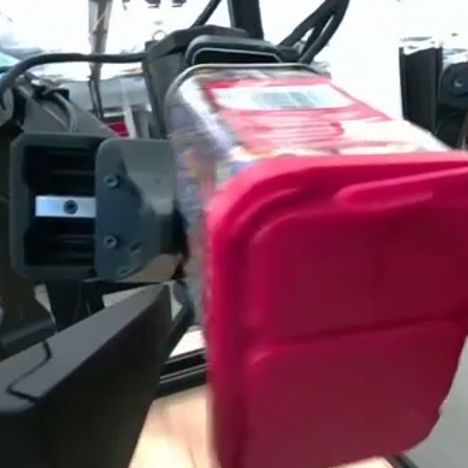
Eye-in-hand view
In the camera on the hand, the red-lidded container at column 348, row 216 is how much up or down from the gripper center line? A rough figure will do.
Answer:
4 centimeters up.
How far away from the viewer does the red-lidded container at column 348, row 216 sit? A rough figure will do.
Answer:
Roughly 6 centimeters.
